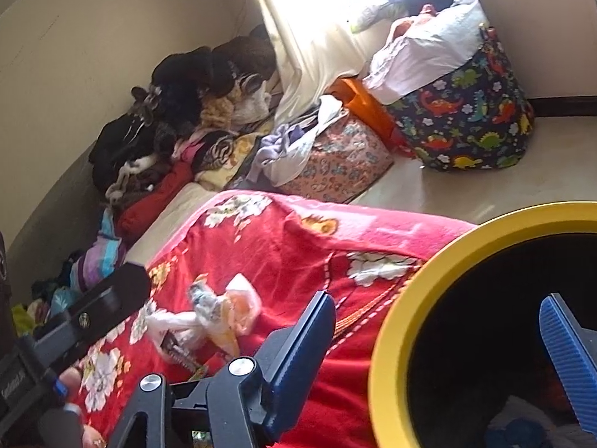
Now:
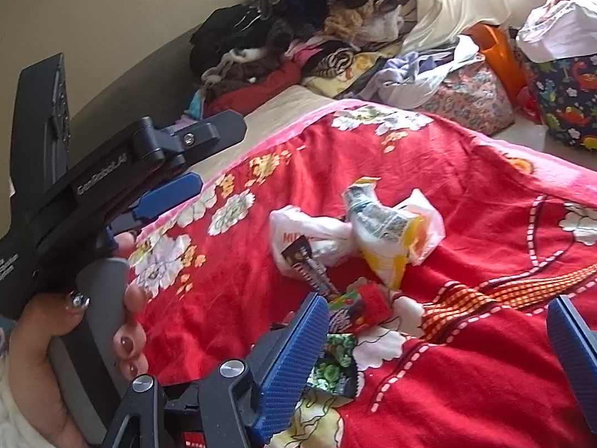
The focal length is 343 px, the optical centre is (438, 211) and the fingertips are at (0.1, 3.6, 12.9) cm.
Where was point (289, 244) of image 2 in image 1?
[162, 338]
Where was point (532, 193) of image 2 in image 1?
[326, 252]
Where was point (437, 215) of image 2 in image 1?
[253, 292]
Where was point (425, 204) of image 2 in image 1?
[243, 285]
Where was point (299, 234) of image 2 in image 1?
[166, 330]
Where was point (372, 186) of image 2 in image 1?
[204, 280]
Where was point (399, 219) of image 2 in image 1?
[217, 304]
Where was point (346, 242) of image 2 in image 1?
[199, 328]
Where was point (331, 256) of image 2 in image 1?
[193, 341]
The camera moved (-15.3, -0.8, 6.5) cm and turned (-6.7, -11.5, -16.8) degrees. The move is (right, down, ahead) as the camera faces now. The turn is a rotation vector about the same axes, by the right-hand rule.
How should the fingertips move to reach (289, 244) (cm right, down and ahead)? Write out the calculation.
Match in image 1: (162, 338)
Lens distortion: too large to triangulate
Estimated depth: about 30.2 cm
Right of the camera: about -14.2 cm
Down from the camera: about 3.1 cm
Offset = (right, down, depth) - fingertips = (-14.2, 3.1, 30.2) - (0.1, 3.6, 12.9) = (-14.3, -0.5, 17.3) cm
Between the fingers? no
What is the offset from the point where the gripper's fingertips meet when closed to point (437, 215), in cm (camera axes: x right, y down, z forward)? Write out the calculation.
Match in image 1: (253, 292)
Lens distortion: too large to triangulate
Estimated depth: about 31.8 cm
Right of the camera = (x - centre x) * depth / focal length = (437 - 438) * 31.8 / 343 = -0.1 cm
Down from the camera = (y - centre y) * depth / focal length = (215 - 211) * 31.8 / 343 = 0.4 cm
Offset = (right, down, depth) - fingertips = (-0.1, 0.4, 31.8) - (0.1, 3.6, 12.9) = (-0.2, -3.2, 18.9) cm
Between the fingers? no
